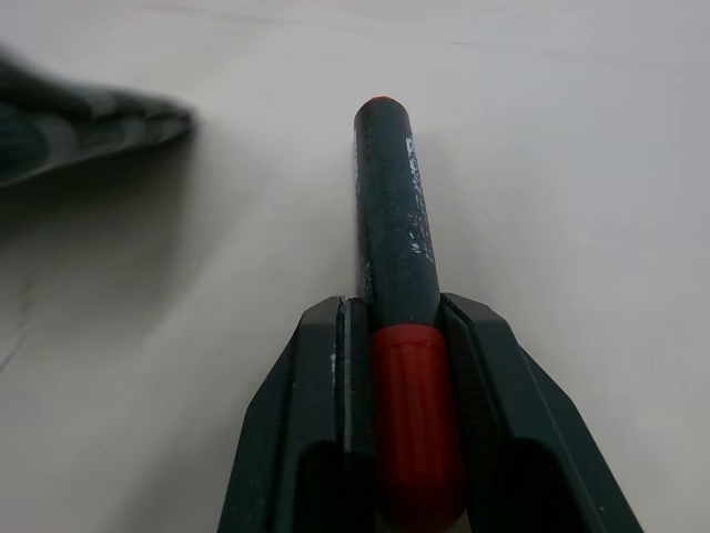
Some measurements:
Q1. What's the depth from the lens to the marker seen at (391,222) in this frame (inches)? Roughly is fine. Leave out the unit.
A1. 4

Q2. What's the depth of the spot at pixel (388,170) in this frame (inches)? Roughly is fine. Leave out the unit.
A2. 4

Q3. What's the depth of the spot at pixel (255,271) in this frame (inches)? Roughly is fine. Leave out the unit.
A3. 5

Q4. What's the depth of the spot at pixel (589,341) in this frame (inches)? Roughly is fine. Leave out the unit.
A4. 4

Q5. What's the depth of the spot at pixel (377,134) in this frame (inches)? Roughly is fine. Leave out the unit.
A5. 5

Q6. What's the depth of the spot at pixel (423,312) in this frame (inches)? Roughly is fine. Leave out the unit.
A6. 3

